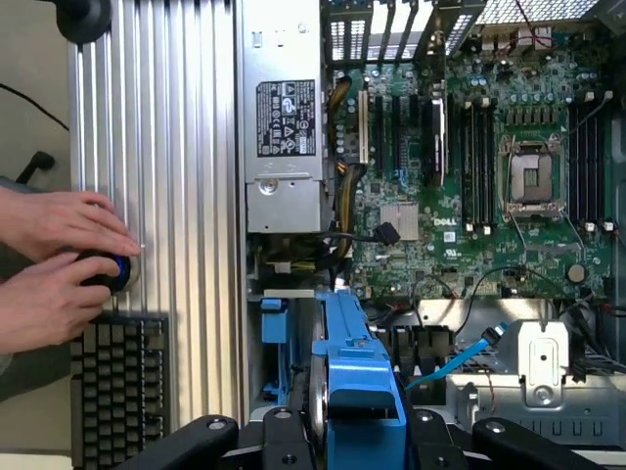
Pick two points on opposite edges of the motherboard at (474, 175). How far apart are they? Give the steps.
Actual size ≈ 29.5 cm
Edge pixels: (470, 47), (479, 295)
Apparent size = √((479 - 470)² + (295 - 47)²) = 248 px
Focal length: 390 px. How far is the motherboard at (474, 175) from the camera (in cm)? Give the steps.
Depth = focal length × actual size / apparent size = 390 × 29.5 / 248 = 46.4 cm
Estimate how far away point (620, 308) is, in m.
0.398
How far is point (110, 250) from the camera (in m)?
0.471
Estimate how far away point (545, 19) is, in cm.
40.9
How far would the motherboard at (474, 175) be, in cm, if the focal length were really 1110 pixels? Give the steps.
Depth = focal length × actual size / apparent size = 1110 × 29.5 / 248 = 132.0 cm
